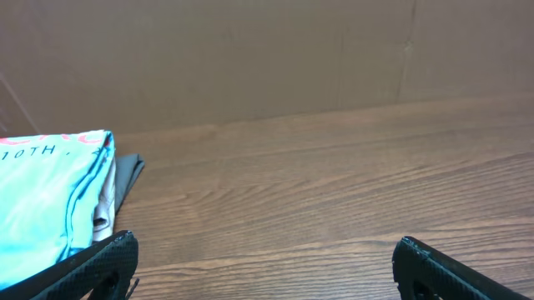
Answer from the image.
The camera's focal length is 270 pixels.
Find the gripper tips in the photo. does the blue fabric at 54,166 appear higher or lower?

In the photo, the blue fabric at 54,166 appears higher than the gripper tips.

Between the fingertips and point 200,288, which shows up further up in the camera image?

The fingertips are further up in the camera image.

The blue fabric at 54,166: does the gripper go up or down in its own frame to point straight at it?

You'd move down.

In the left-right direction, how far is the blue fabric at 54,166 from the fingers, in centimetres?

Probably 26 cm to the left.

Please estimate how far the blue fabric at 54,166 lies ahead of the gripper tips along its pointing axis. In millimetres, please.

Looks like 214 mm.

